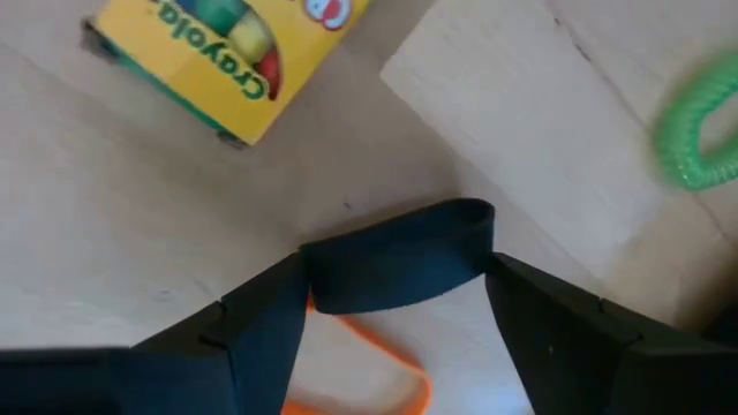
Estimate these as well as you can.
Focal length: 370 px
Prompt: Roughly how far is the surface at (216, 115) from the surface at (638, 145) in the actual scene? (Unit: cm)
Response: Best guess: 13.1 cm.

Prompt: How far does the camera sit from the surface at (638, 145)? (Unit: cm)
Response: The surface at (638, 145) sits about 12.5 cm away.

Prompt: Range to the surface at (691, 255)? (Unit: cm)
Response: The camera is 15.0 cm from the surface at (691, 255).

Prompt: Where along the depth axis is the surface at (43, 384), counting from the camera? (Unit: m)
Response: About 0.035 m.

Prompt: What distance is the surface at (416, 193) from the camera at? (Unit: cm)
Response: Roughly 11.2 cm from the viewpoint.

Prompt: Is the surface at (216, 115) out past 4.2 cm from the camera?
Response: Yes

